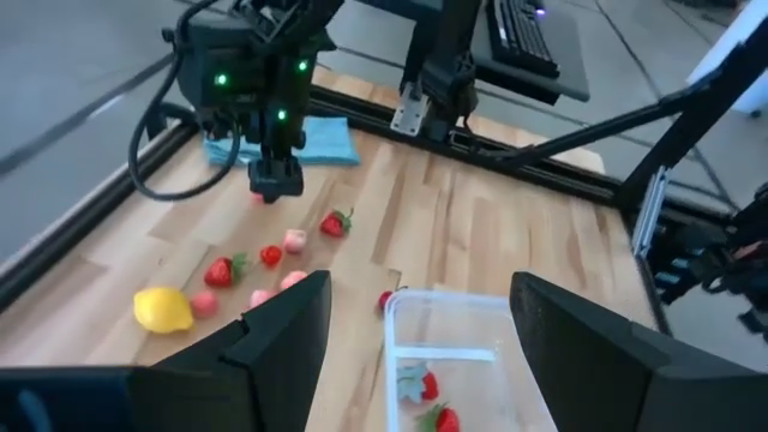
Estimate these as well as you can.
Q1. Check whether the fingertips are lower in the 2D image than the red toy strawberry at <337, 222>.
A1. yes

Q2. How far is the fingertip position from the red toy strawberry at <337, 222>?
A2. approx 0.404 m

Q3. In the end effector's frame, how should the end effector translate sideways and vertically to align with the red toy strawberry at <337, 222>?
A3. 0.076 m to the left and 0.121 m down

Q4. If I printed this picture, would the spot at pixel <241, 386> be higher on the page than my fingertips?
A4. no

